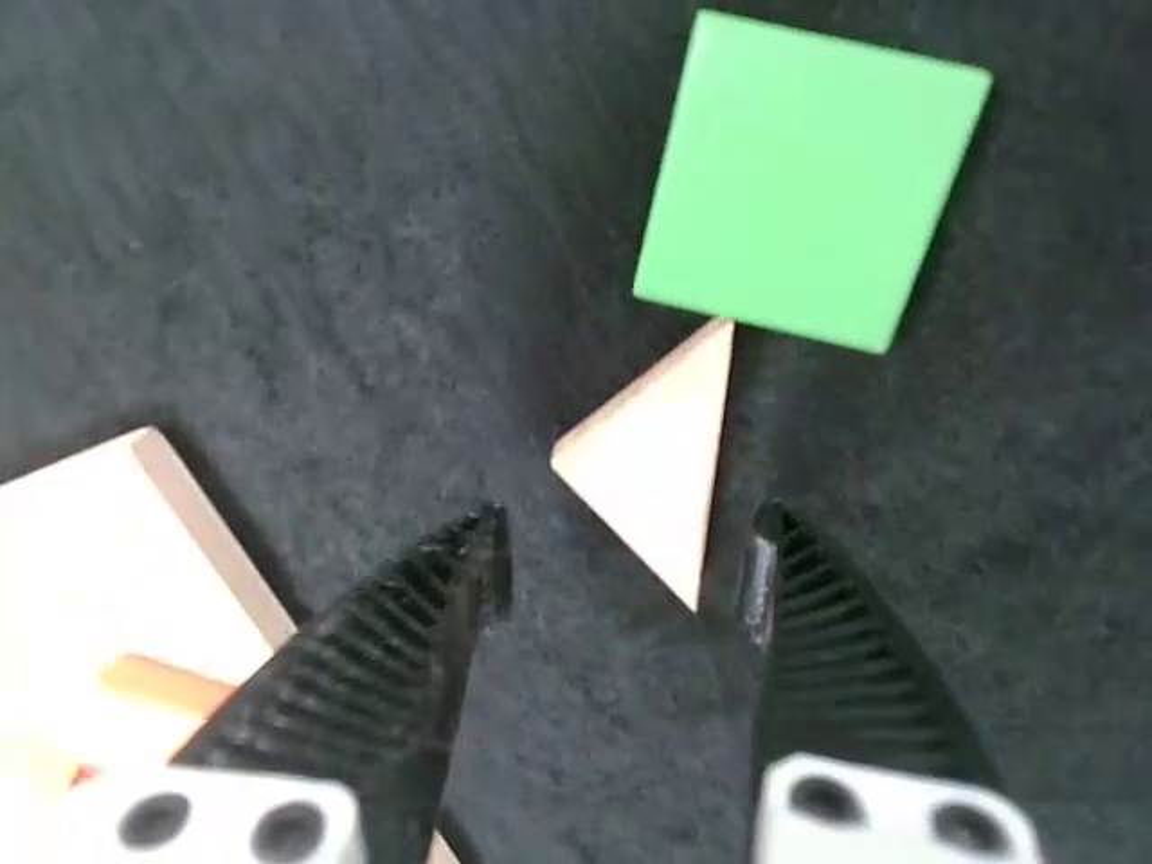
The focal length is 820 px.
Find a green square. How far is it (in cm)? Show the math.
Location: (814, 153)
Endpoints: (779, 328), (845, 41)
Apparent span = √((845 - 779)² + (328 - 41)²) = 294 px
True span ≈ 3.5 cm
Depth = focal length × true span / apparent span = 820 × 3.5 / 294 = 9.8 cm
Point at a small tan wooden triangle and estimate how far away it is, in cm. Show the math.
Location: (638, 459)
Endpoints: (557, 443), (715, 465)
Apparent span = √((715 - 557)² + (465 - 443)²) = 160 px
True span ≈ 2.4 cm
Depth = focal length × true span / apparent span = 820 × 2.4 / 160 = 12.3 cm
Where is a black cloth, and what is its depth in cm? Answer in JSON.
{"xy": [326, 238], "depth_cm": 11.8}
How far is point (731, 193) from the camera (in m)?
0.104
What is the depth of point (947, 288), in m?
0.112
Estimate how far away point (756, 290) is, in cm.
10.8
